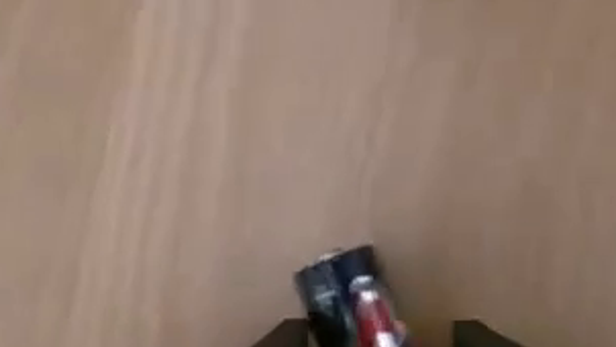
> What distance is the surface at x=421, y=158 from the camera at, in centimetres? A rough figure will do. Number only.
11
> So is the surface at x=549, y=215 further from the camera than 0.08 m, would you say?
yes
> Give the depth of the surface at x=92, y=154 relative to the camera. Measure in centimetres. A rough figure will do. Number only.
12
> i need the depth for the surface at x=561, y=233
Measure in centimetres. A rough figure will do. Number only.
10
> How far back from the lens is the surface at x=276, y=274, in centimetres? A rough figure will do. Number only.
11
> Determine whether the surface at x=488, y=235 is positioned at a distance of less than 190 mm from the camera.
yes
